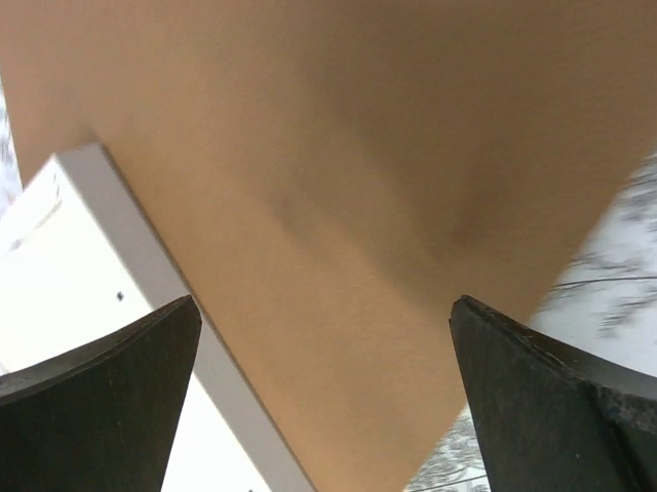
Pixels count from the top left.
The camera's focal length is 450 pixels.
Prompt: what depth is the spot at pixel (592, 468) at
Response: About 7.0cm.

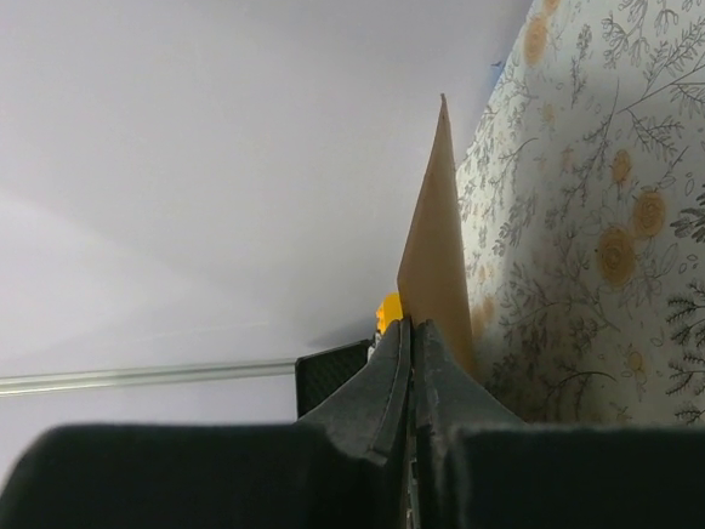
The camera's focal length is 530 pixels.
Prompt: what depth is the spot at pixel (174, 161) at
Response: About 57.6cm.

